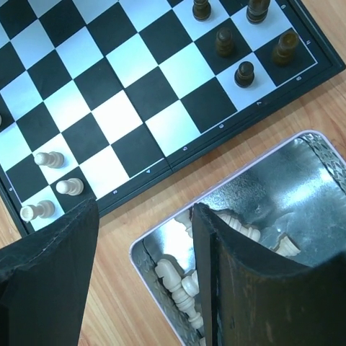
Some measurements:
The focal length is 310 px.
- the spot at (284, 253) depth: 25.8 centimetres
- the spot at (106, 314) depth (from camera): 29.8 centimetres
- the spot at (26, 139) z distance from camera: 28.8 centimetres
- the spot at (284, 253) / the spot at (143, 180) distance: 13.2 centimetres
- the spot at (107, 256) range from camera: 29.8 centimetres
